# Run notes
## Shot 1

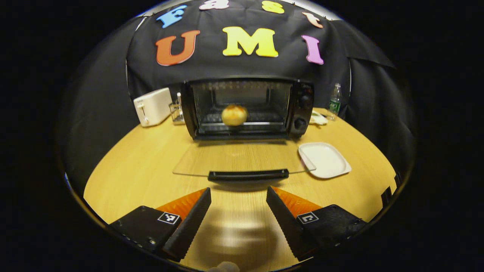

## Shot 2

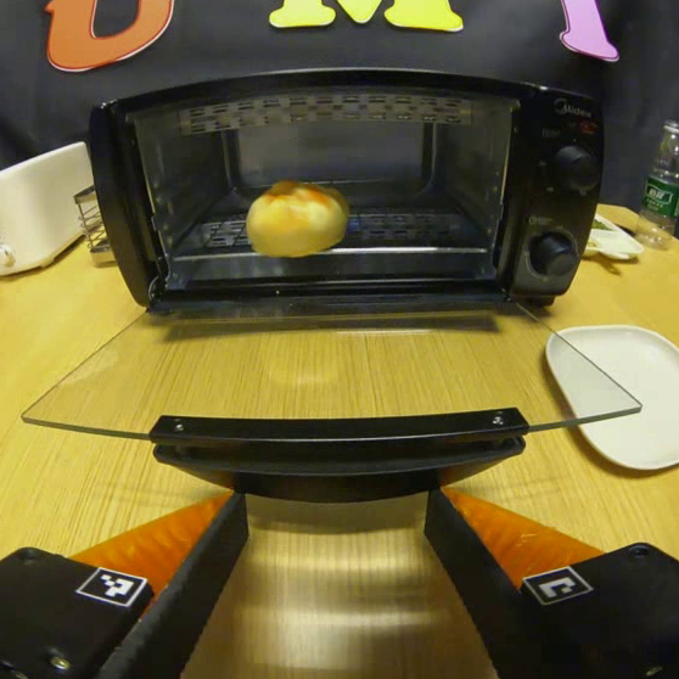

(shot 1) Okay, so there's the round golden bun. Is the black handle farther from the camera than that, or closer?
Closer.
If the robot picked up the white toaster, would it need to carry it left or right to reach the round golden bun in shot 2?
Right.
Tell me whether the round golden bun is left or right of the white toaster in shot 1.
Right.
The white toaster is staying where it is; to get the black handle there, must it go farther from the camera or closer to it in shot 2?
Farther.
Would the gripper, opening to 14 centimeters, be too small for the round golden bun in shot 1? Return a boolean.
False
